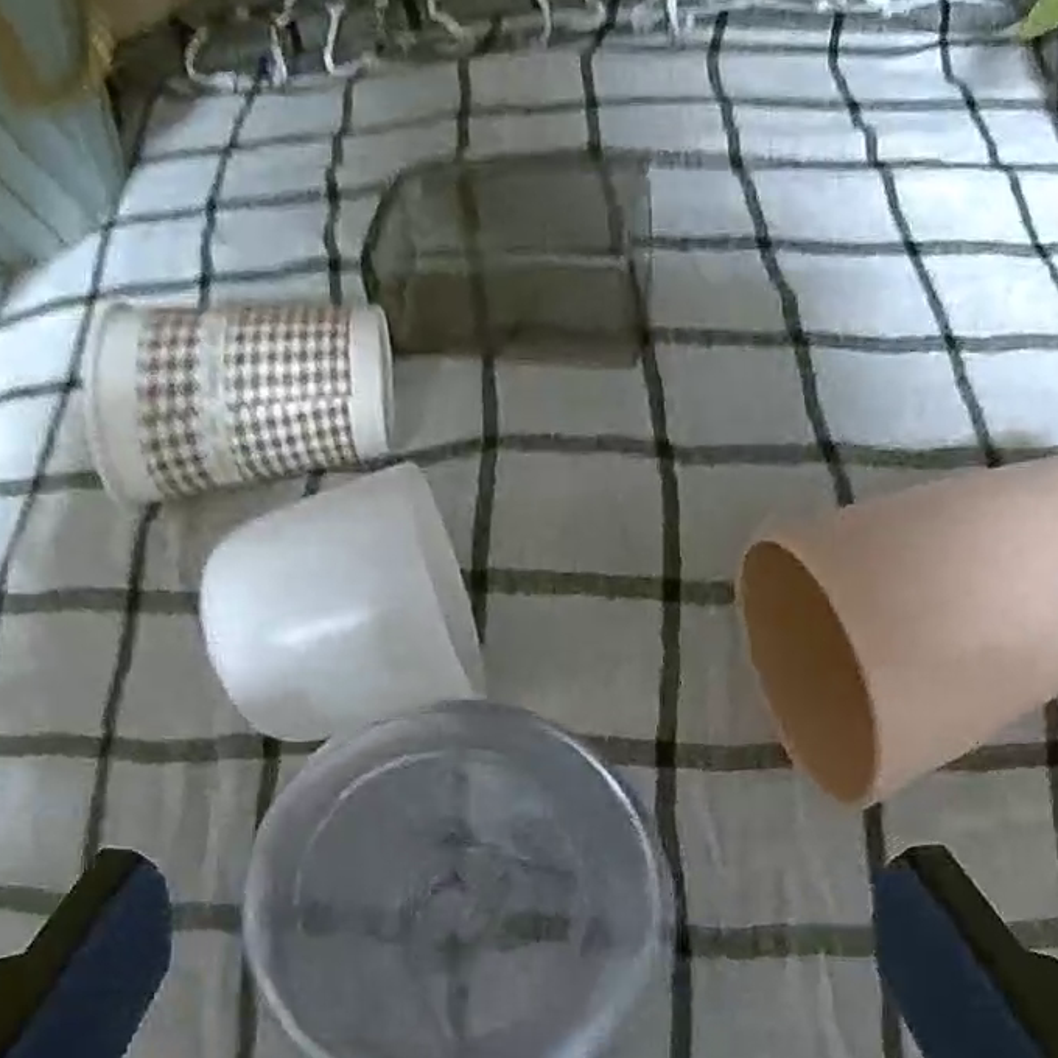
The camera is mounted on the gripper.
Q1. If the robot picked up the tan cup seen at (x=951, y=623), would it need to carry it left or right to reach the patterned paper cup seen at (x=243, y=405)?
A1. Left

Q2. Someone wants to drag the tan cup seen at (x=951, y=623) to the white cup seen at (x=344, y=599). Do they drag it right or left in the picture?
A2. Left

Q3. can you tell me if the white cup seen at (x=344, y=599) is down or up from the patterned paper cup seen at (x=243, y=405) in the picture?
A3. Down

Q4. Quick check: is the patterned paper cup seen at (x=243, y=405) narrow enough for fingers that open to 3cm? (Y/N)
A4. N

